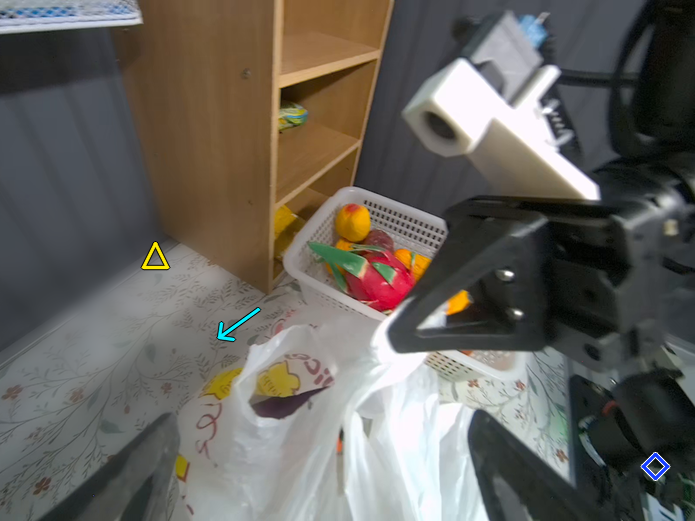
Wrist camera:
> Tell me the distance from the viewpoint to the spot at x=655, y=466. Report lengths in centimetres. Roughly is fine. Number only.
37
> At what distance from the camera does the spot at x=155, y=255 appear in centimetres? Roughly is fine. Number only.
52
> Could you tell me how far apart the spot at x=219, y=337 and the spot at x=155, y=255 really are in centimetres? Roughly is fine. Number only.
22
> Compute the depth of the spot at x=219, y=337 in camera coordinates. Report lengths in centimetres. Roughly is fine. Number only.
44
